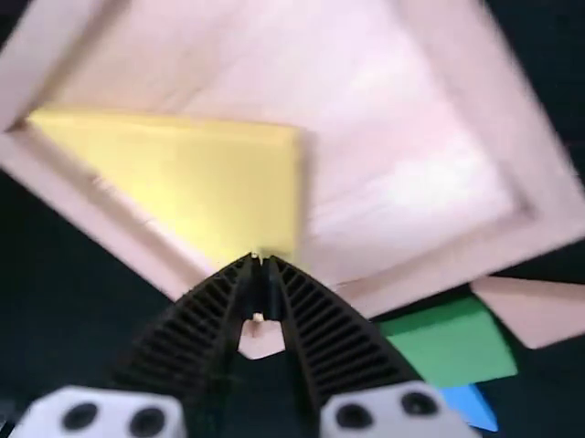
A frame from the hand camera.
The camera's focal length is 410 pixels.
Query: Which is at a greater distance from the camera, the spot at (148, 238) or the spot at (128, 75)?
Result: The spot at (148, 238).
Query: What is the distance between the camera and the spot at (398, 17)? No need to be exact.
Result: 9 cm.
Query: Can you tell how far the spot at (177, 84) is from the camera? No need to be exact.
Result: 11 cm.
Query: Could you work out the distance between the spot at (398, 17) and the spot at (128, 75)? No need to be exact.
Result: 7 cm.
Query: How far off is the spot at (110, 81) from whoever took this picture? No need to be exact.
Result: 11 cm.
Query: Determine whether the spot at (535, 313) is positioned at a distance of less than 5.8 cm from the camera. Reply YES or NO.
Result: NO.
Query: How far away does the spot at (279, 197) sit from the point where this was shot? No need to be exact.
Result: 12 cm.
